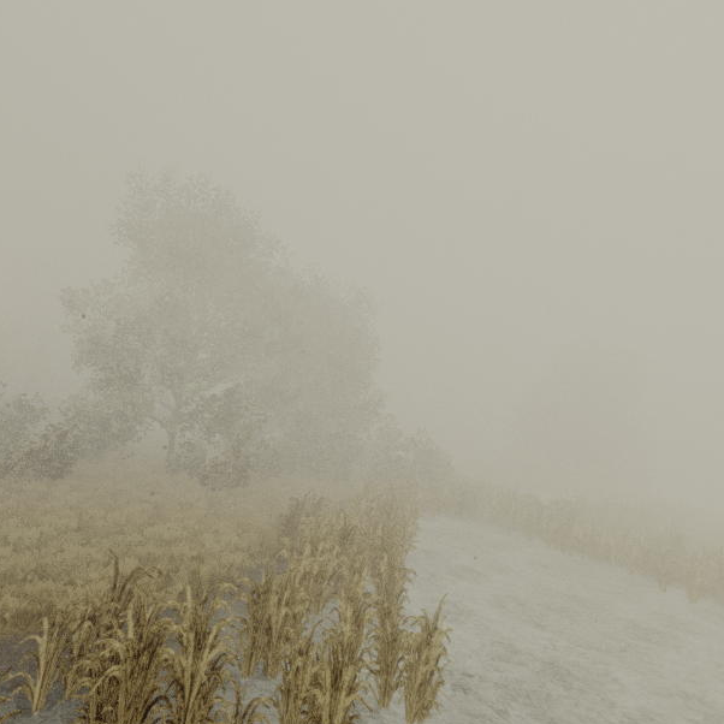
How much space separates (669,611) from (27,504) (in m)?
20.6

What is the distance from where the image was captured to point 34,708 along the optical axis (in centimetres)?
515

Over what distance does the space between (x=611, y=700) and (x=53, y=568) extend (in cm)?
1173

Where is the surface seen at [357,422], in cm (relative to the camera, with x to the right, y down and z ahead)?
(-32, 437, 2750)

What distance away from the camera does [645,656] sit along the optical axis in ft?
30.8

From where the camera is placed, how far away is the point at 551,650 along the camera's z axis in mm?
9019

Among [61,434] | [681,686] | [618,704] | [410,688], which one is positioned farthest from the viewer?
[61,434]

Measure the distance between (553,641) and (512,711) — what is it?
348cm

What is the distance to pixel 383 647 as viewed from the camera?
20.6 feet

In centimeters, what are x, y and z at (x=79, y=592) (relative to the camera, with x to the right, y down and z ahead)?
(-533, 435, 719)

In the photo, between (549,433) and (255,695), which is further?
(549,433)

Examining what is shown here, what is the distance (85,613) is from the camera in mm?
5554

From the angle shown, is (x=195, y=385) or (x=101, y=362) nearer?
(x=195, y=385)

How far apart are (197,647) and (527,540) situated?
17925 millimetres

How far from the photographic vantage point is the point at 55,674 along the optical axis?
5.33m

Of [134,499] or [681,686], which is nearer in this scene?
[681,686]

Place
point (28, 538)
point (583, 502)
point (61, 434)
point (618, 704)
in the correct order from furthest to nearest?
point (583, 502)
point (61, 434)
point (28, 538)
point (618, 704)

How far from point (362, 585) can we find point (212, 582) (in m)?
4.16

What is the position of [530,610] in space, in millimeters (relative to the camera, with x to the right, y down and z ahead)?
(4835, 7128, 11053)

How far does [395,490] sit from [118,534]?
478 inches
